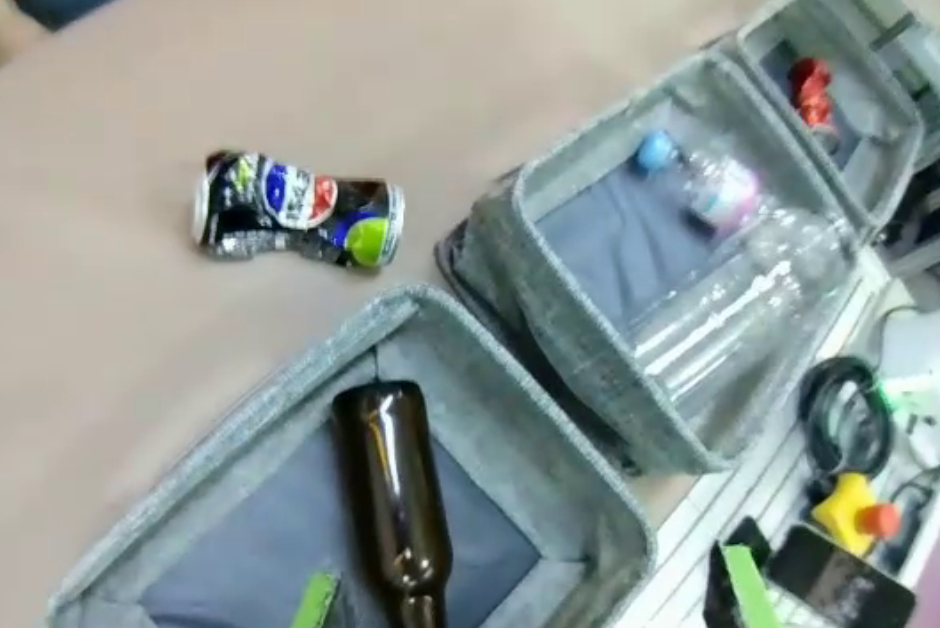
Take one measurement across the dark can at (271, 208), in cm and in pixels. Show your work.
Real size: about 12.6 cm
Opposite edges: (195, 202), (404, 220)
Apparent size = sqrt((404 - 195)^2 + (220 - 202)^2) = 210 px
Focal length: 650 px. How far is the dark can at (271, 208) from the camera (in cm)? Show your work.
Depth = focal length * real size / apparent size = 650 * 12.6 / 210 = 39.0 cm
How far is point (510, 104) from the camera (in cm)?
48.5
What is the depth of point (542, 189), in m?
0.43
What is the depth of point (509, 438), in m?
0.41
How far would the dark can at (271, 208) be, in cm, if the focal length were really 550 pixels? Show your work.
Depth = focal length * real size / apparent size = 550 * 12.6 / 210 = 33.0 cm
